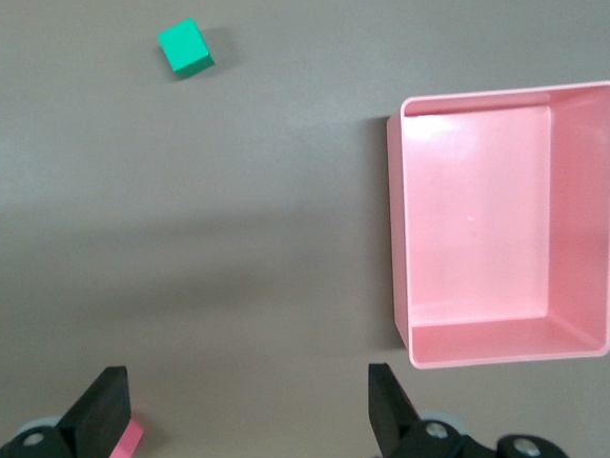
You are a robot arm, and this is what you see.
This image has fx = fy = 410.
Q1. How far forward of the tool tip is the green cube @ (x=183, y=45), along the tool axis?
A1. 0.366 m

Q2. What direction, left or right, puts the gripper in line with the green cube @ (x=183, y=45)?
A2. Left

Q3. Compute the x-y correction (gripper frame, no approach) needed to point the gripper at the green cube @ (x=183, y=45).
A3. Left: 0.100 m, up: 0.236 m

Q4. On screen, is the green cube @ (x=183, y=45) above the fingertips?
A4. Yes

